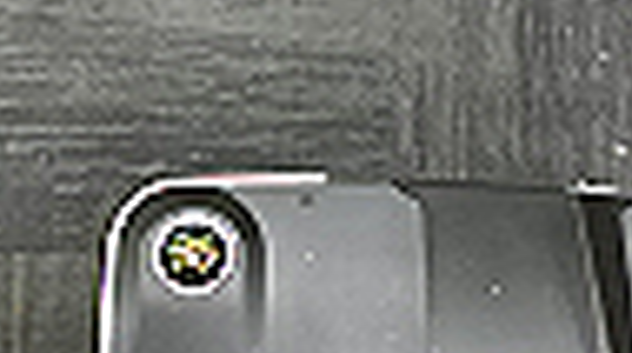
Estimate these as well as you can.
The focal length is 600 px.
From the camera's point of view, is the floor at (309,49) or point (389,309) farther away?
the floor at (309,49)
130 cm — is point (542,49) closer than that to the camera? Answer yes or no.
yes
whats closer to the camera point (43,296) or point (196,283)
point (196,283)
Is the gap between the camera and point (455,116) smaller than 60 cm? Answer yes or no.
no
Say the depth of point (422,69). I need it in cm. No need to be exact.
roughly 78 cm
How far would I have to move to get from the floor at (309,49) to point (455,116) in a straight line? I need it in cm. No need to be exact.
roughly 21 cm
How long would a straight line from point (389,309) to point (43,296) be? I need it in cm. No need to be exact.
roughly 39 cm
